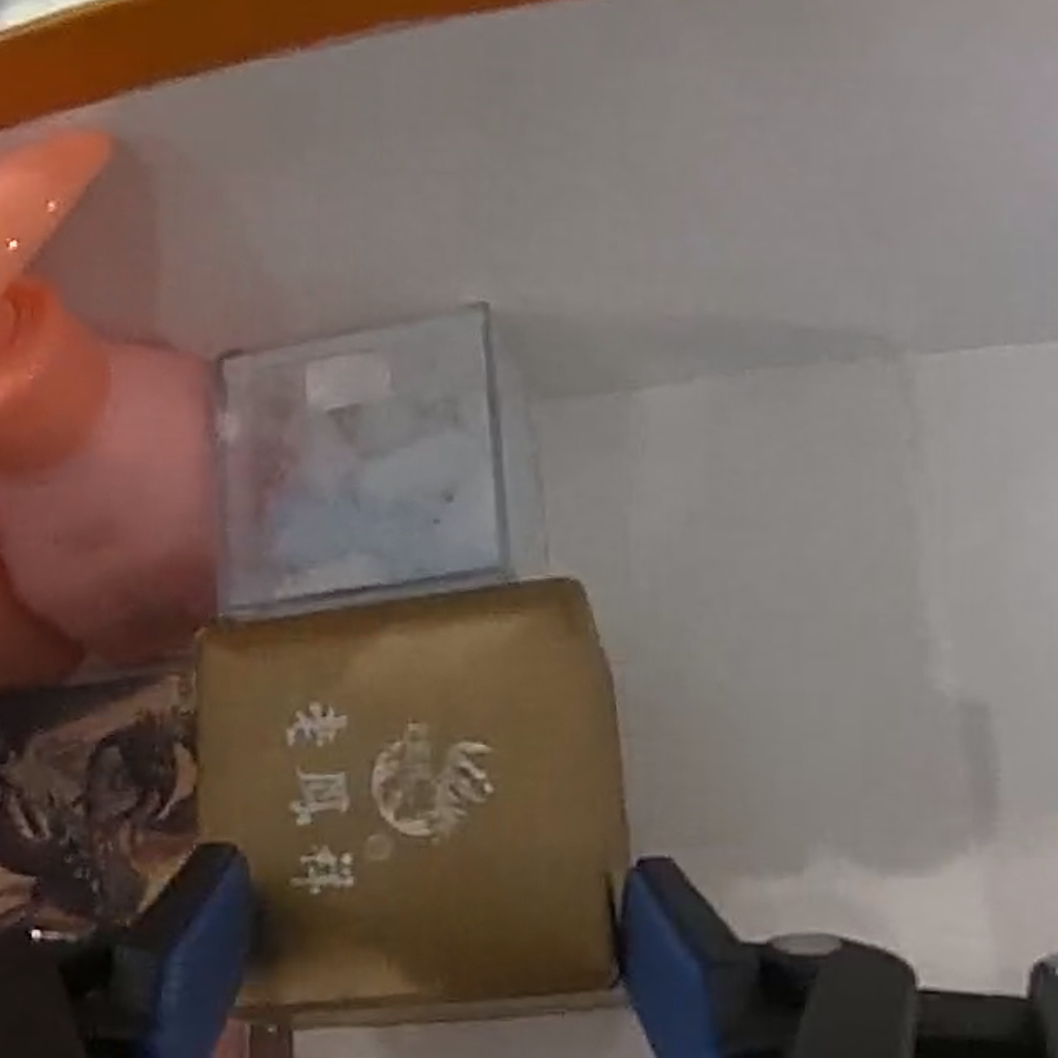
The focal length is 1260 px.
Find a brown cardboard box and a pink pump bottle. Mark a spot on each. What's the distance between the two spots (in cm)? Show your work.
Brown cardboard box: at (419, 785), depth ≈ 16.5 cm
Pink pump bottle: at (85, 432), depth ≈ 17.6 cm
Offset across the image ≈ 6.9 cm
Depth offset = 17.6 − 16.5 = 1.1 cm
Straight-line distance = √(offset across the image² + depth offset²) = √(6.9² + 1.1²) = 7.0 cm
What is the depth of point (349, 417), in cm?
18.8
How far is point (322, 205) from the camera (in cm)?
17.5
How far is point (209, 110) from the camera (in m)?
0.16
